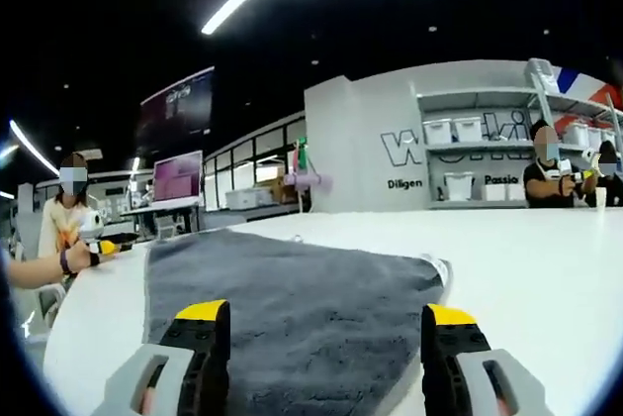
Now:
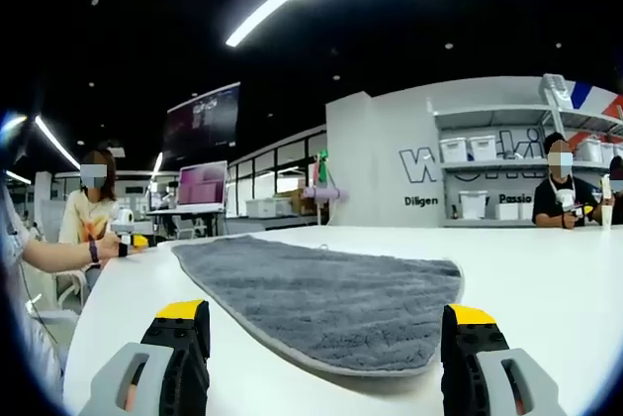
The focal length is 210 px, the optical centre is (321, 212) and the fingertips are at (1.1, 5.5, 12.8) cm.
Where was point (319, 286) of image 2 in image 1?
[295, 285]
